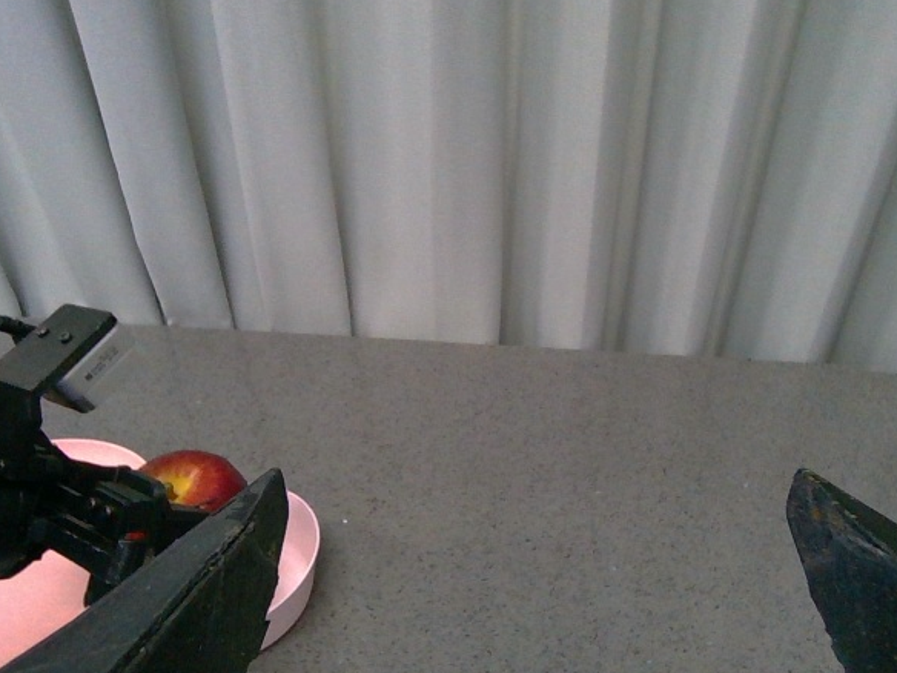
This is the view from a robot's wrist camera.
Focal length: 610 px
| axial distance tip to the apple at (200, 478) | 198 mm |
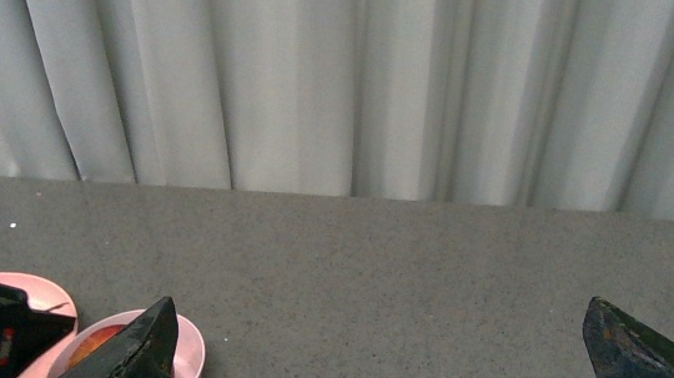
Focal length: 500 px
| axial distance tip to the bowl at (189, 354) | 227 mm |
